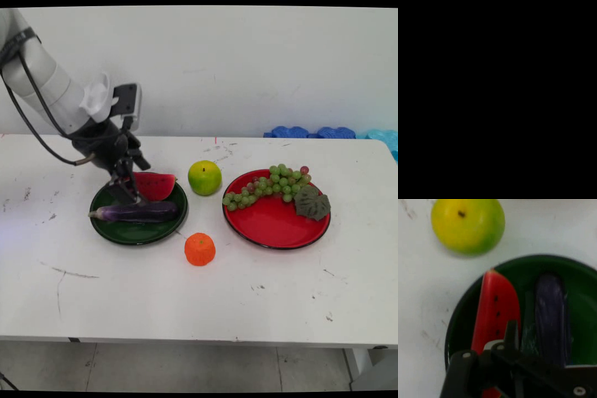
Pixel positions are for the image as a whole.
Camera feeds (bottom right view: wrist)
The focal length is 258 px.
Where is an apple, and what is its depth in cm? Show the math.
Location: (467, 221)
Edge pixels: (432, 224), (504, 224)
Size in the image = 504 - 432 = 72 px
Actual size ~ 8.1 cm
Distance from the camera = focal length * actual size / size in the image = 258 * 8.1 / 72 = 29.0 cm
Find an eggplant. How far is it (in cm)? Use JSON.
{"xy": [551, 313], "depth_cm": 28.0}
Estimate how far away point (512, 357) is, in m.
0.12
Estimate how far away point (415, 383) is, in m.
0.33
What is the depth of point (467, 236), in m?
0.29
